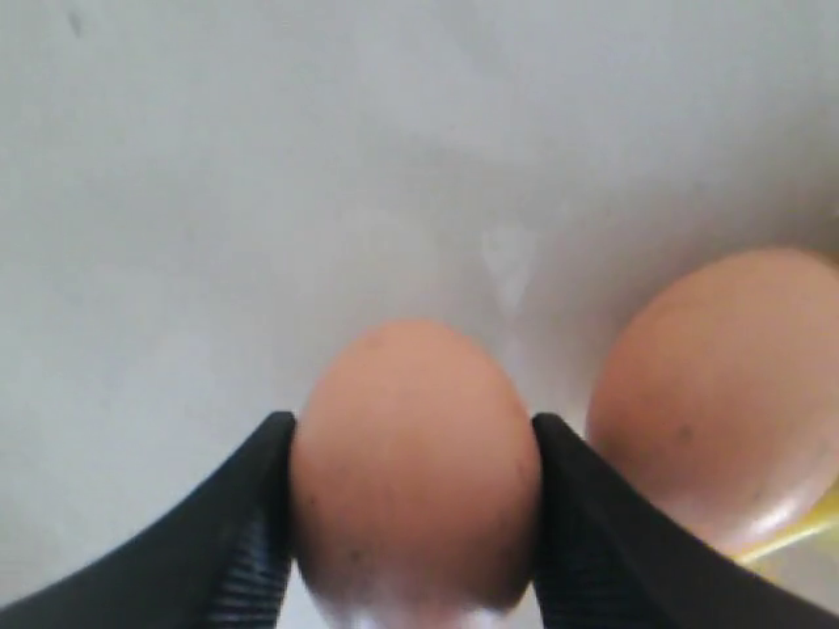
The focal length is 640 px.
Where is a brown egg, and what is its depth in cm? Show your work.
Position in the image: (417, 472)
Endpoints: (291, 474), (539, 474)
Apparent size = 539 - 291 = 248 px
Real size ~ 3.8 cm
Distance = focal length * real size / apparent size = 640 * 3.8 / 248 = 9.8 cm
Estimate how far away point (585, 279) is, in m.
0.133
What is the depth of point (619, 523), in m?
0.081
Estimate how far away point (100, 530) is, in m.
0.146
